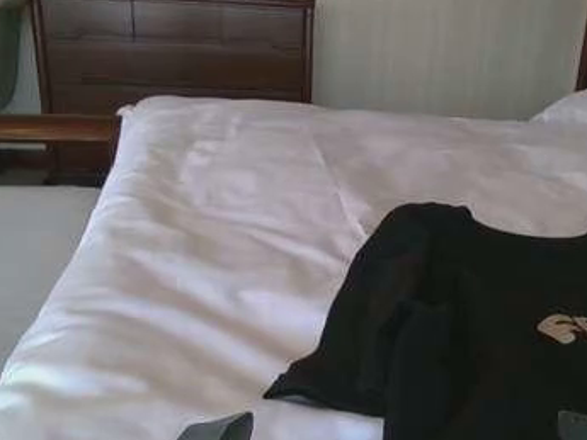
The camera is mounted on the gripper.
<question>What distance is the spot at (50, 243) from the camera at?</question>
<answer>approx. 117.1 cm</answer>
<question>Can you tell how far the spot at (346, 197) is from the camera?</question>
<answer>approx. 83.8 cm</answer>
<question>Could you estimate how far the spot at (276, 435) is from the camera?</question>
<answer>approx. 38.3 cm</answer>
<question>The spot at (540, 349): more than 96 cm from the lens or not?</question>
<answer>no</answer>
